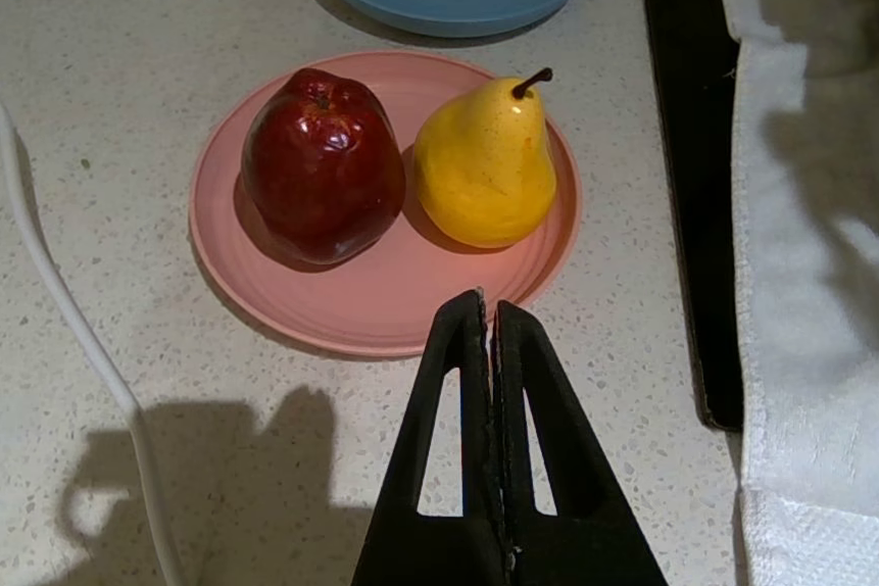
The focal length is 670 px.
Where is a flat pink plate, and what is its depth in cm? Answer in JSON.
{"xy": [373, 306], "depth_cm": 32.6}
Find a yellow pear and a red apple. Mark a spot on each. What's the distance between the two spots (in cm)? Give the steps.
Yellow pear: at (484, 163), depth ≈ 29.3 cm
Red apple: at (321, 163), depth ≈ 27.4 cm
Offset in the image plane ≈ 6.9 cm
Depth offset = 29.3 - 27.4 = 1.9 cm
Distance = √(offset in the image plane² + depth offset²) = √(6.9² + 1.9²) = 7.2 cm
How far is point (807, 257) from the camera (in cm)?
34.8
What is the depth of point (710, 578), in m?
0.277
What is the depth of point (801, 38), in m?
0.424
